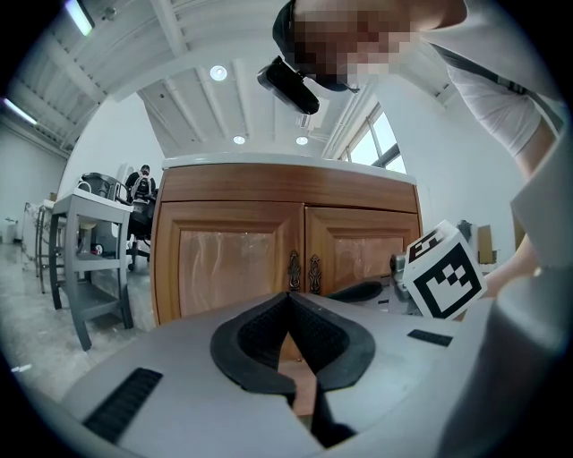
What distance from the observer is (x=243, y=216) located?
22.2cm

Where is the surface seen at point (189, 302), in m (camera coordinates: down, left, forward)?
(0.142, 0.185, 0.205)

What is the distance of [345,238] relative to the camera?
0.767 feet

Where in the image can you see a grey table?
[89,223]

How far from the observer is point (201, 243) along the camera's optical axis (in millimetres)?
216

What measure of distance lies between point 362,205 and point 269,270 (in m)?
0.21

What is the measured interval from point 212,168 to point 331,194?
0.23m

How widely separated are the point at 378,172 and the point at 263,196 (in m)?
0.25

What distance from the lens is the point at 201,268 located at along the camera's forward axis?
21.3 cm

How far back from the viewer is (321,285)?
0.719 ft

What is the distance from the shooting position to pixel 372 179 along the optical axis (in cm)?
24.8

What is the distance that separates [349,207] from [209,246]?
263 mm

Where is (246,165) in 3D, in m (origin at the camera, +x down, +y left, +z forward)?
(-0.118, 0.074, 0.231)

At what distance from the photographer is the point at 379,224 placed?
0.787 feet

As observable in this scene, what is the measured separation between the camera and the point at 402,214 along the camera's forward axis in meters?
0.24
